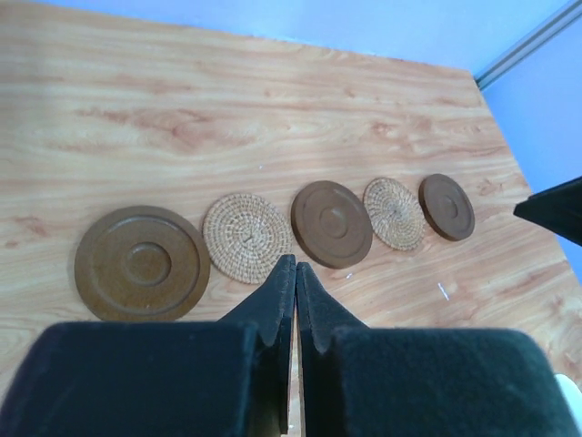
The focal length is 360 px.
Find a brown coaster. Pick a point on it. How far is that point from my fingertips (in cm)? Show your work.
Where the fingertips would meet: at (294, 266), depth: about 14.9 cm
Brown coaster: at (142, 259), depth: about 30.8 cm
Ahead = object depth - fingertip depth = 30.8 - 14.9 = 15.9 cm
Right of the fingertips: about -13.4 cm
Down from the fingertips: about 1.5 cm
Distance = sqrt(ahead^2 + right^2 + down^2) = sqrt(15.9^2 + (-13.4)^2 + 1.5^2) = 20.8 cm
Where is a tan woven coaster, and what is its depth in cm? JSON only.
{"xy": [245, 229], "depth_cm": 36.8}
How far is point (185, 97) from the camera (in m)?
0.400
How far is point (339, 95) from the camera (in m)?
0.533
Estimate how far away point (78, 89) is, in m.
0.344
